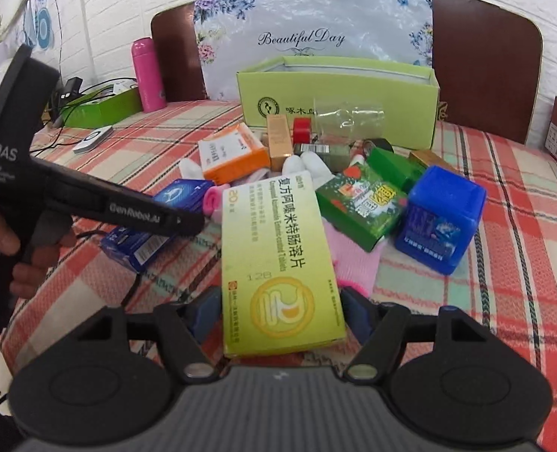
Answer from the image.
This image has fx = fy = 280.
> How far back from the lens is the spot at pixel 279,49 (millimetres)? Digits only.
460
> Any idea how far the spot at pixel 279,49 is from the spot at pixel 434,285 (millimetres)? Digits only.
490
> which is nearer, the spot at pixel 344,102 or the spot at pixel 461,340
spot at pixel 461,340
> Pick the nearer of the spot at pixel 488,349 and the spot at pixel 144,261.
spot at pixel 488,349
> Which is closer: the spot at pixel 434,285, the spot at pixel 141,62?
spot at pixel 434,285
